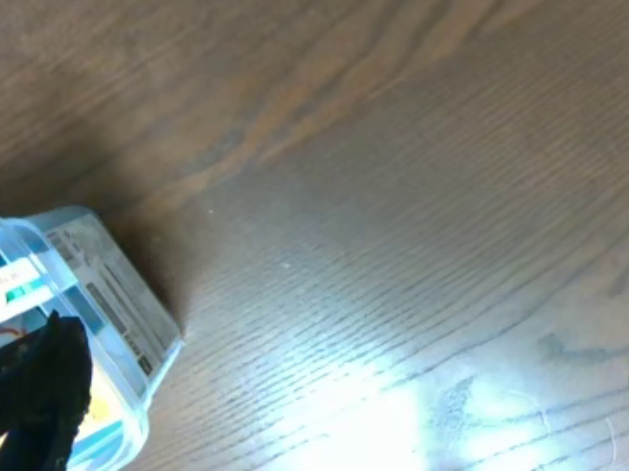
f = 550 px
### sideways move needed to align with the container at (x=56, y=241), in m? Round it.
left: 0.15 m

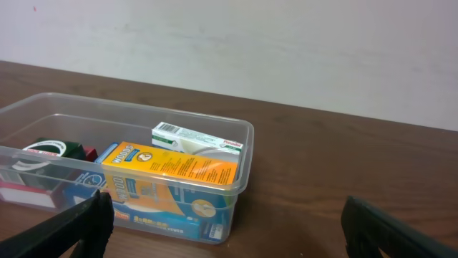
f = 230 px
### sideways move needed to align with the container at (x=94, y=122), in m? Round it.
left: 0.20 m

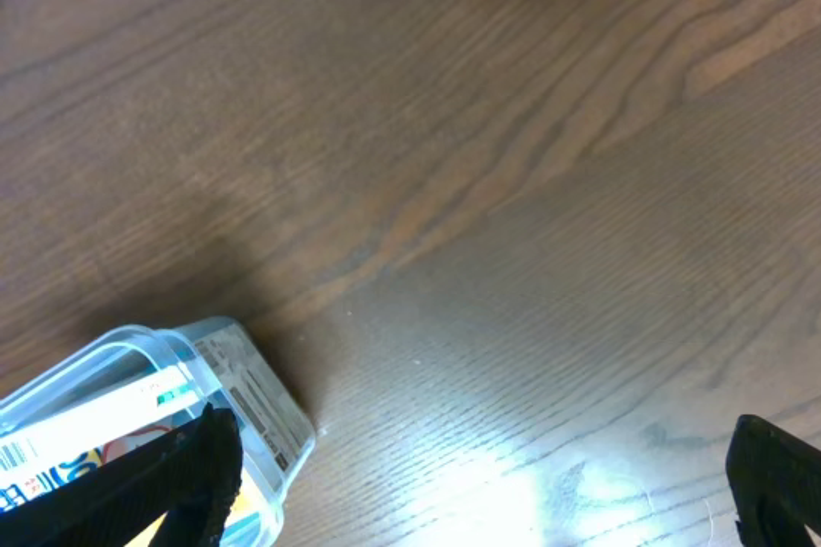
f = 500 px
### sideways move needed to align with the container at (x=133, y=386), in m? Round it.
left: 0.18 m

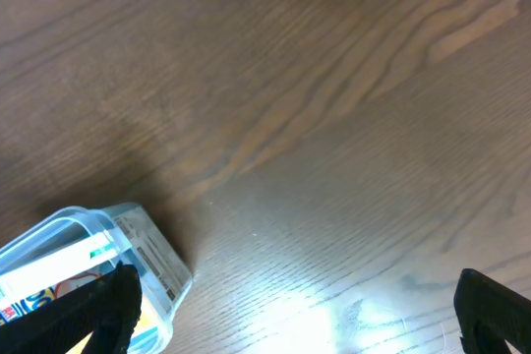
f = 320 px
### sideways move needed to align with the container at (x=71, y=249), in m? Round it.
left: 0.18 m

